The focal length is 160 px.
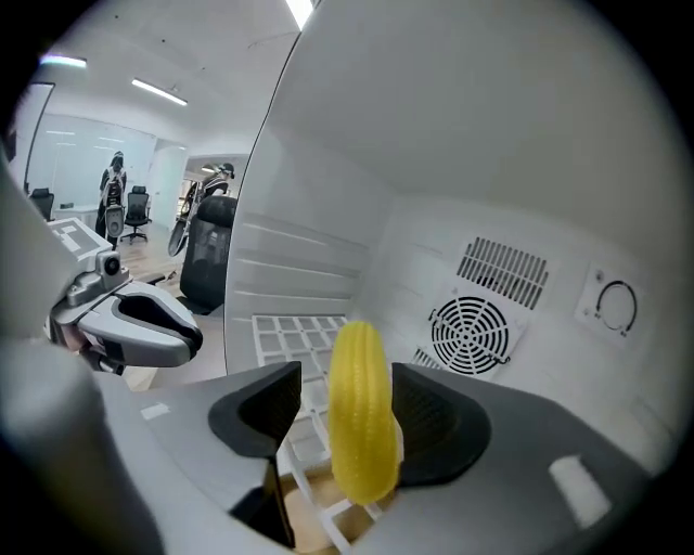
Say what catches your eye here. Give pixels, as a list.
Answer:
- corn (360,412)

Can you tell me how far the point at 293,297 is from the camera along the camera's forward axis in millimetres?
222

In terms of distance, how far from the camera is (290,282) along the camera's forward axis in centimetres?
21.1

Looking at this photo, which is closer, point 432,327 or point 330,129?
point 330,129

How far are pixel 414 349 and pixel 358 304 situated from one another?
12.2 centimetres

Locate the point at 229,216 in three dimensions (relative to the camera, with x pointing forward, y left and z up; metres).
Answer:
(0.821, 0.702, 0.375)

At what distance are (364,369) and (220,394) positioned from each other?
10.1 cm

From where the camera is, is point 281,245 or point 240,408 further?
point 281,245

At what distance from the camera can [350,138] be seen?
0.423 ft

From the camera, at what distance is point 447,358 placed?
0.158 m

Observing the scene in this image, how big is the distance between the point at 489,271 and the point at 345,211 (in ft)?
0.608

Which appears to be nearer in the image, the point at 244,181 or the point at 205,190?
the point at 244,181

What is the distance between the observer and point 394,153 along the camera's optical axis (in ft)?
0.434

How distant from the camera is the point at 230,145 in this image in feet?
8.163

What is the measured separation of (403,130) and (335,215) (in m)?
0.129

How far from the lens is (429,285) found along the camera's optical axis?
0.626 ft

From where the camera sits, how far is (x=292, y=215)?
180 millimetres

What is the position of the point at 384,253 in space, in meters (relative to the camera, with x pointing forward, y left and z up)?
(0.255, -0.060, 0.041)
